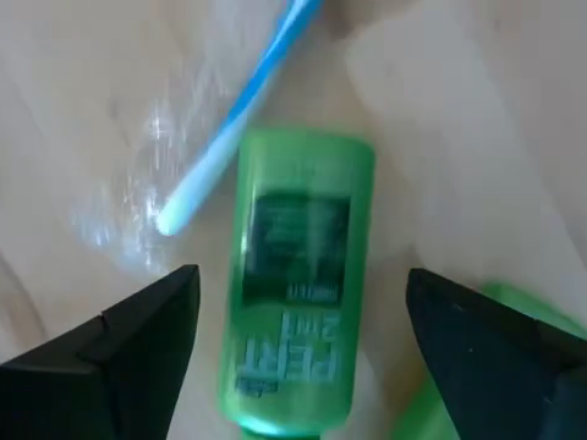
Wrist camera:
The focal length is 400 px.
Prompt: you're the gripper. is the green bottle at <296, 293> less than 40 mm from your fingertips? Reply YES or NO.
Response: YES

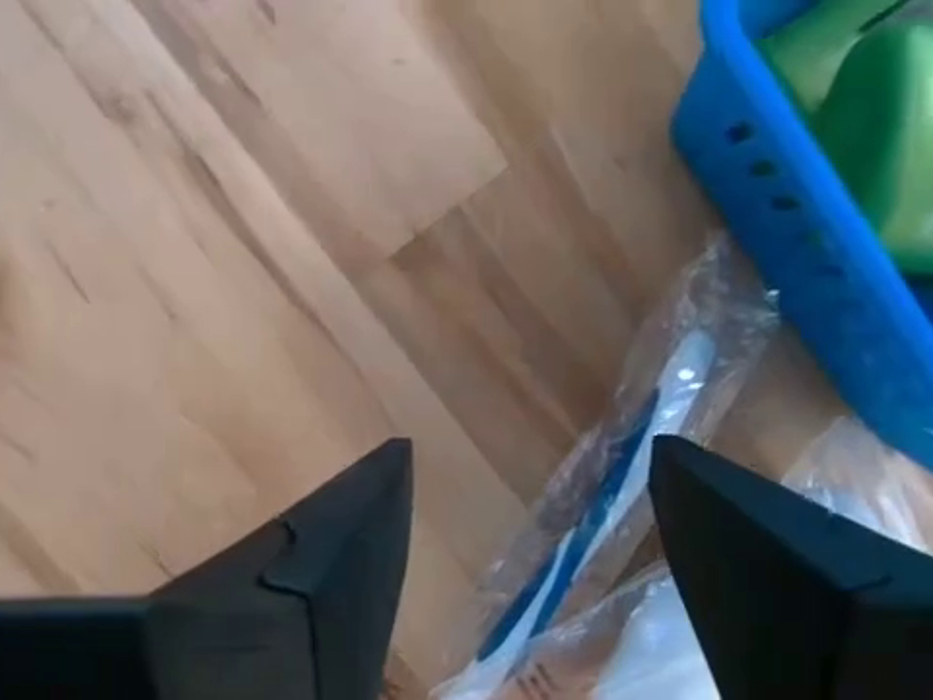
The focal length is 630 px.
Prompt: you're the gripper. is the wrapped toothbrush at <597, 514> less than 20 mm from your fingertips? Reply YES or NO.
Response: NO

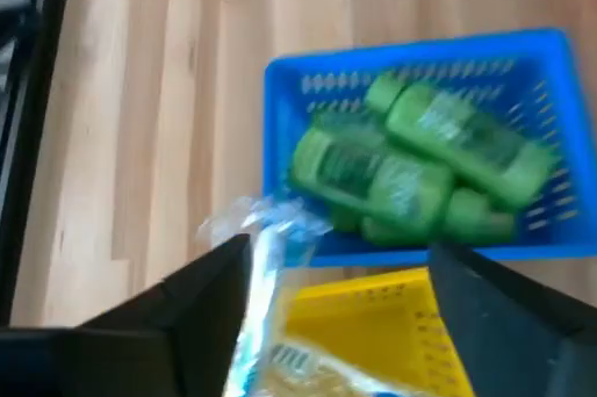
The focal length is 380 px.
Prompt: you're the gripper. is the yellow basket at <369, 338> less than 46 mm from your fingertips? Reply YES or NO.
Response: NO

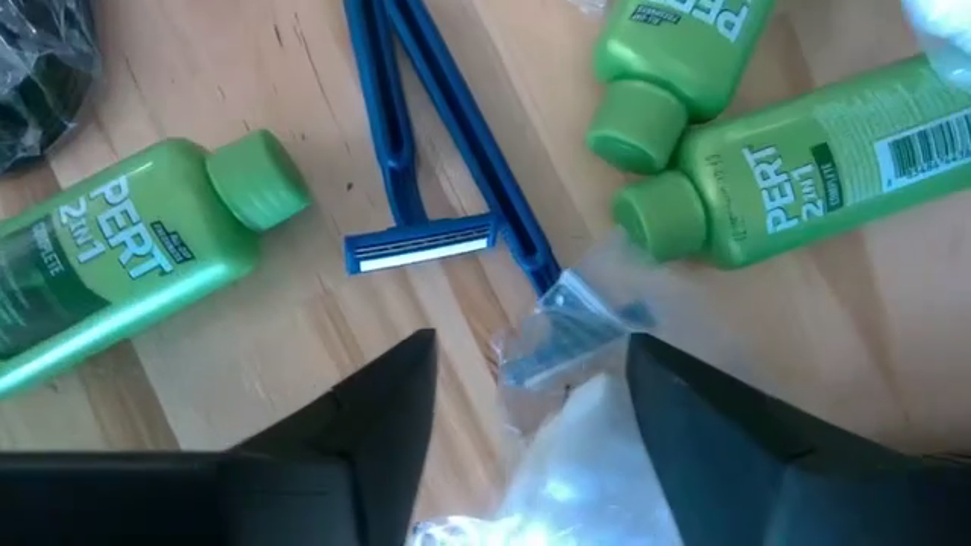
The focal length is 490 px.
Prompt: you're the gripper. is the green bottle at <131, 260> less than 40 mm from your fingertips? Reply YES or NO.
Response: NO

